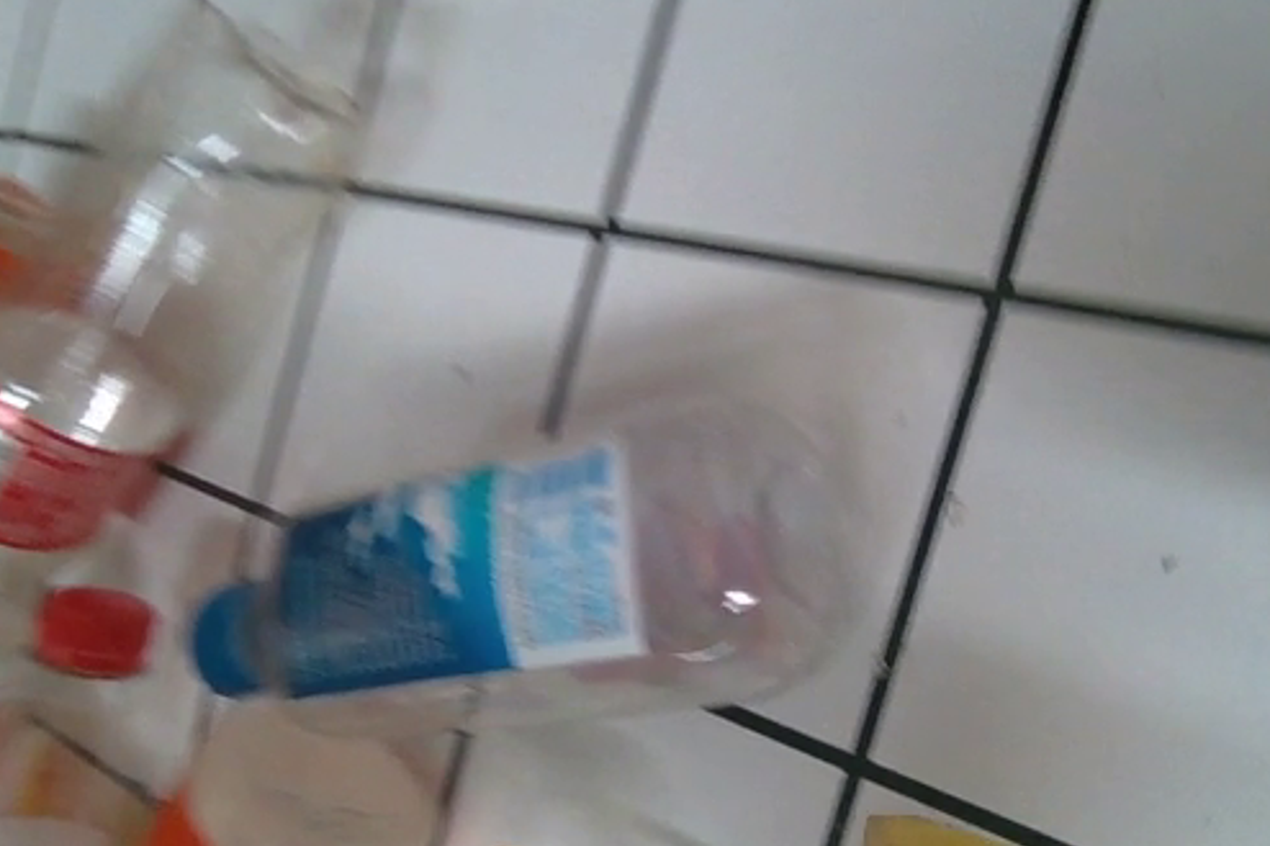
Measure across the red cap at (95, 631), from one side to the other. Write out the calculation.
True size ≈ 2.4 cm
Opposite edges: (90, 674), (100, 590)
Size in pixels = sqrt((100 - 90)^2 + (674 - 590)^2) = 85 px
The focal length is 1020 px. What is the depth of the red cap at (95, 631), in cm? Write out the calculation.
Distance from the camera = focal length * true size / size in pixels = 1020 * 2.4 / 85 = 28.8 cm
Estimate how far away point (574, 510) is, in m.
0.181
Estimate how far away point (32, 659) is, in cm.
30.5
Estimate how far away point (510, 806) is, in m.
0.252
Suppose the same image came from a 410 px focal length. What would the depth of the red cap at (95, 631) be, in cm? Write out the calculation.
Distance from the camera = focal length * true size / size in pixels = 410 * 2.4 / 85 = 11.6 cm
